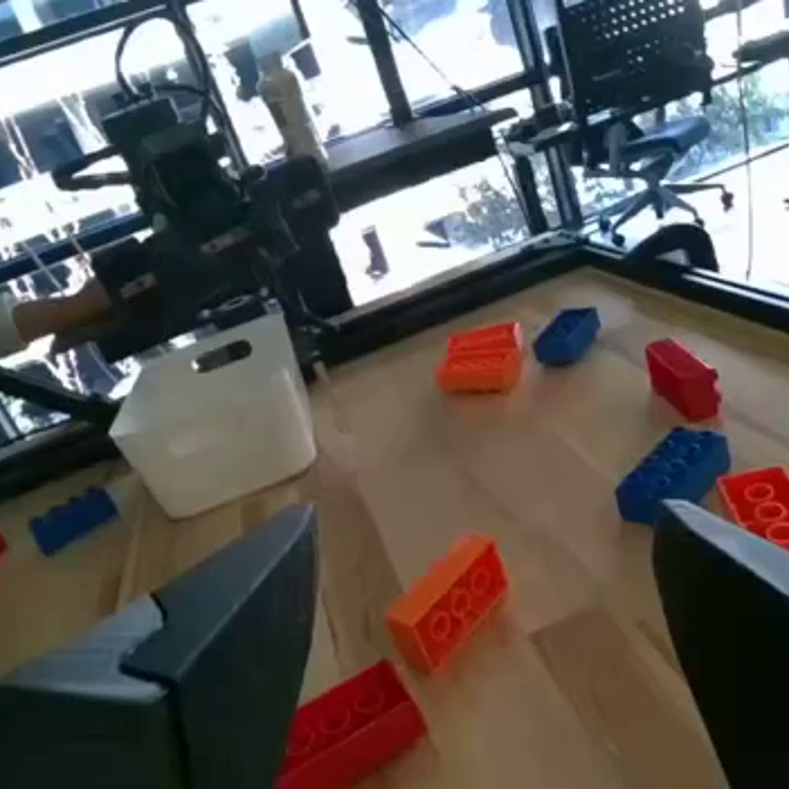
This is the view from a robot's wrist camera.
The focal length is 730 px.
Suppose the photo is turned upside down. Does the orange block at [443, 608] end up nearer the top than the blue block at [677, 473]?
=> Yes.
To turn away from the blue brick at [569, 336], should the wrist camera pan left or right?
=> Left.
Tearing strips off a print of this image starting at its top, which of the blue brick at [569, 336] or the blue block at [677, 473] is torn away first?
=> The blue brick.
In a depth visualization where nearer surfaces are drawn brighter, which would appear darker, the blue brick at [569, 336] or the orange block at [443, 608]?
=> The blue brick.
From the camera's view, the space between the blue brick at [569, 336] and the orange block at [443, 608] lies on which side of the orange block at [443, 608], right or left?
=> Right.
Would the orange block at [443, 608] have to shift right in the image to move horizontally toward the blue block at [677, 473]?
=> Yes.
